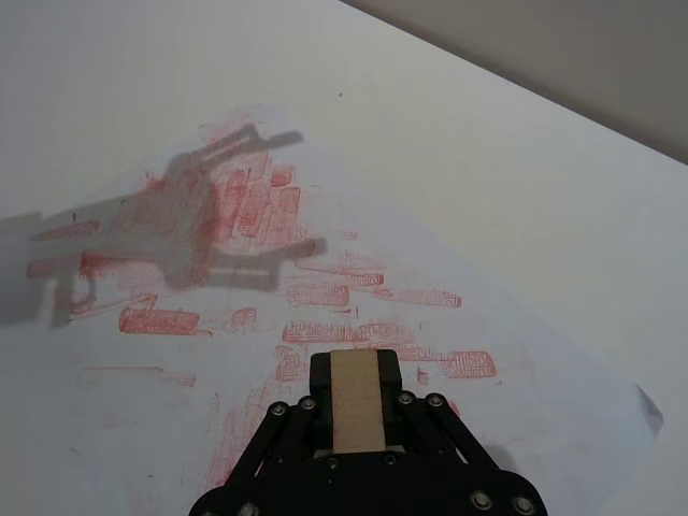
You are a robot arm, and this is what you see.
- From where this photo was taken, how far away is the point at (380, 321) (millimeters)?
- 187 millimeters
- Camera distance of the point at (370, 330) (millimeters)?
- 186 millimeters
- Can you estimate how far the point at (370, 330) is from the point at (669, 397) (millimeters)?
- 119 millimeters
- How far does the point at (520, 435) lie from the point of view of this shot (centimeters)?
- 16.2 centimeters
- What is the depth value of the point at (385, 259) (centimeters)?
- 20.0 centimeters
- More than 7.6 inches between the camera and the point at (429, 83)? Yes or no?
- yes
